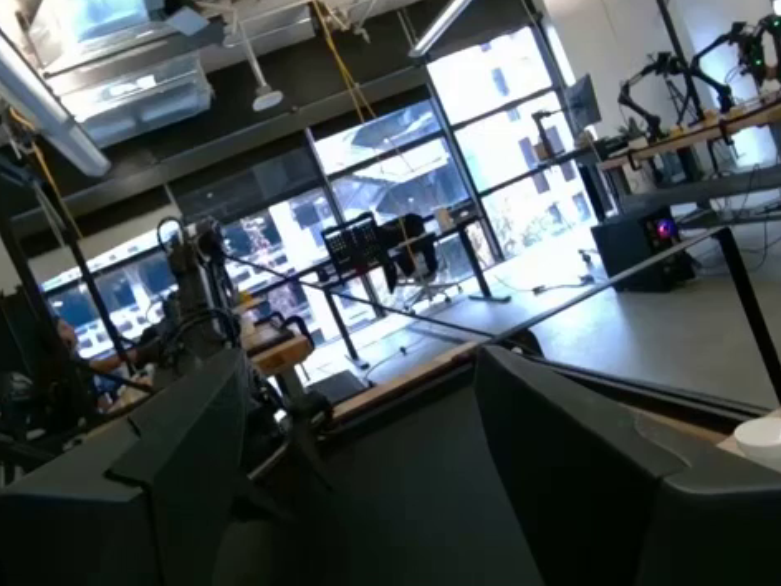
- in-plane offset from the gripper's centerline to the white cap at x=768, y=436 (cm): right: 20, down: 10
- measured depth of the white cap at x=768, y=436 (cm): 25
